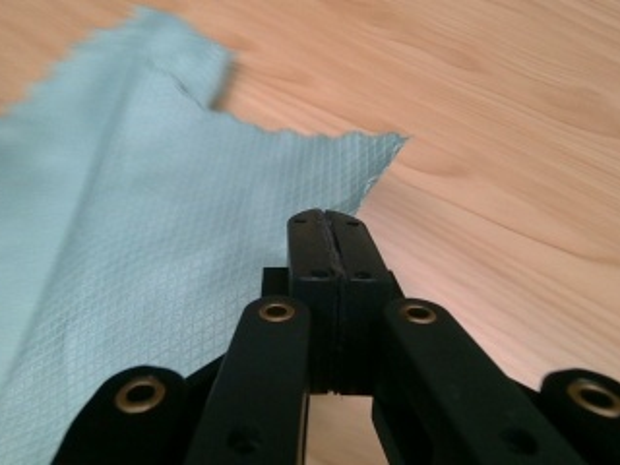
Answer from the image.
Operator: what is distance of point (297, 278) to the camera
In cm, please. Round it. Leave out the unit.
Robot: 8
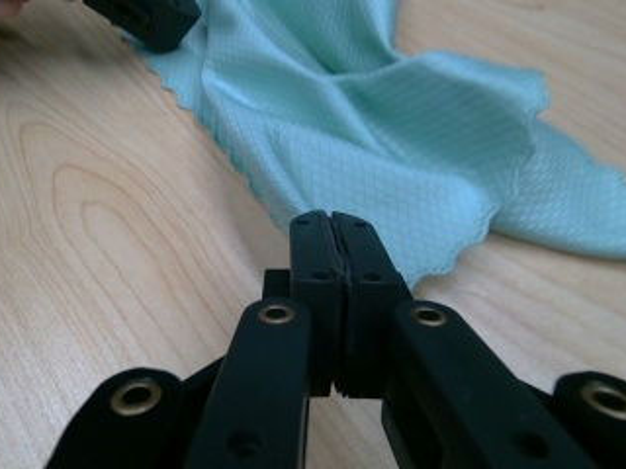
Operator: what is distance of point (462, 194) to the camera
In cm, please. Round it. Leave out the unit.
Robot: 12
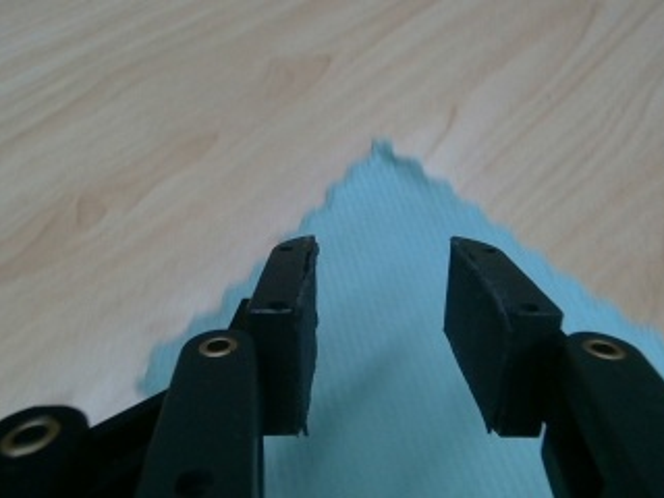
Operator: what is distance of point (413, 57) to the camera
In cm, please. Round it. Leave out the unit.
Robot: 21
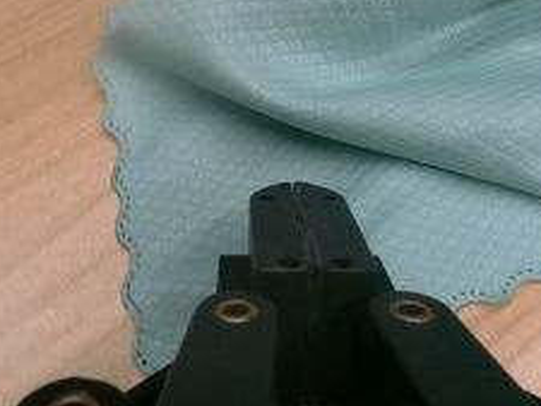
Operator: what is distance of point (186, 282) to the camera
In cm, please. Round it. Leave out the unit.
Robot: 11
